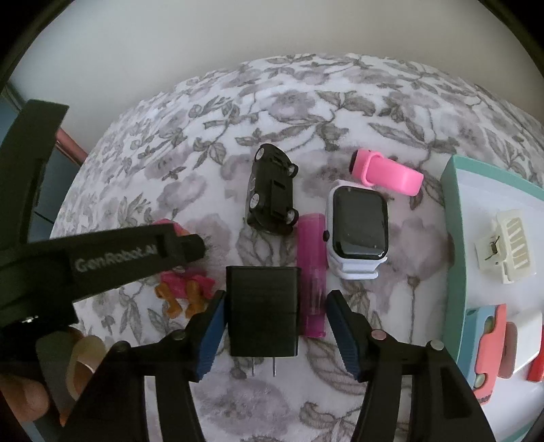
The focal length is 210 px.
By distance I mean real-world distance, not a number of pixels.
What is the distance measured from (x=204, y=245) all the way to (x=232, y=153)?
107 millimetres

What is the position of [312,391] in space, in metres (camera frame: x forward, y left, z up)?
(0.108, -0.024, -0.098)

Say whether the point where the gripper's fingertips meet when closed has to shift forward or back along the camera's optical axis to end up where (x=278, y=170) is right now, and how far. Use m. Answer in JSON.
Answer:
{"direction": "forward", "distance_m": 0.023}

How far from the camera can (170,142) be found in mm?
255

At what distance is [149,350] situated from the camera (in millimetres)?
59

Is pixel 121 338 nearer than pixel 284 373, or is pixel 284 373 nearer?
pixel 284 373

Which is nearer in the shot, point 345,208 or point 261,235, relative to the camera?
point 345,208

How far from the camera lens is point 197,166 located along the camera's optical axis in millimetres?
212

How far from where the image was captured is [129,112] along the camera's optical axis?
0.454 metres

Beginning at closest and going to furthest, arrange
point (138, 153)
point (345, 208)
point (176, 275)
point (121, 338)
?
1. point (345, 208)
2. point (176, 275)
3. point (121, 338)
4. point (138, 153)

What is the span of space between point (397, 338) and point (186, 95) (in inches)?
19.21

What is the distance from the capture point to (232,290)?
10.4 cm

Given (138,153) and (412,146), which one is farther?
(138,153)

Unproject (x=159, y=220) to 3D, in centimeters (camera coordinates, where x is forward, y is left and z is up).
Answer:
(19.8, 12.3, 2.0)

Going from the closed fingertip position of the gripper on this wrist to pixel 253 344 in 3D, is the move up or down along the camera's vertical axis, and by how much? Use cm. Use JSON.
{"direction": "down", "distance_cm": 1.8}

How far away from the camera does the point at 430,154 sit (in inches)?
5.51

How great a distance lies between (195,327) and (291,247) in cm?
9.0

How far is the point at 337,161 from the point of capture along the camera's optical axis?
163 millimetres

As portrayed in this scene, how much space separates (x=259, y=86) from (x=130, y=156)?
0.257 metres

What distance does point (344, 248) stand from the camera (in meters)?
0.094

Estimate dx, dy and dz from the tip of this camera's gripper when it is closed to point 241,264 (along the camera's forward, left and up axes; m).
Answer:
(0.025, 0.026, 0.018)

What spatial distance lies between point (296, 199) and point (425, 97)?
0.746 feet

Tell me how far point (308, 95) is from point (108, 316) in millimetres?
355

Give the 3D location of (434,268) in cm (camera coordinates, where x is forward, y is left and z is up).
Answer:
(11.3, -10.9, -2.0)

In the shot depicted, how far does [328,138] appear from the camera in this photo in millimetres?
174

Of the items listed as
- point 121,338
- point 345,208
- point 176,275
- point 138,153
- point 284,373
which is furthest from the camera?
point 138,153

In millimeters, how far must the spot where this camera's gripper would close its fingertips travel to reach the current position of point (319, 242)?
44
